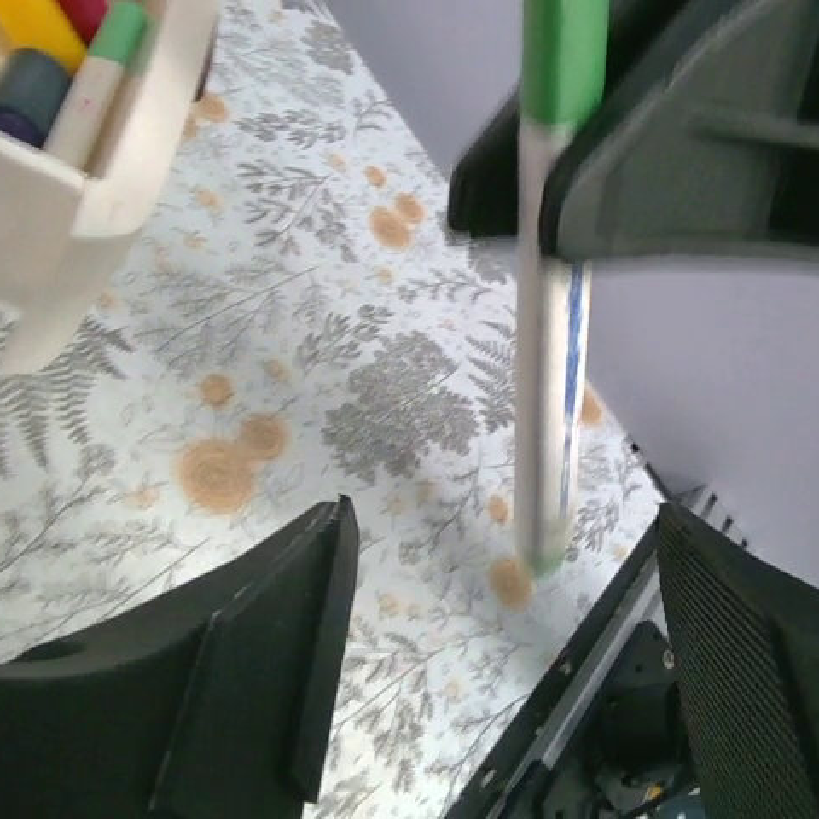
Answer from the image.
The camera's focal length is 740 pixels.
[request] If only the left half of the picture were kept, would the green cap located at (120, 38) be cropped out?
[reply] no
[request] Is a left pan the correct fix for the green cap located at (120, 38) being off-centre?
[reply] yes
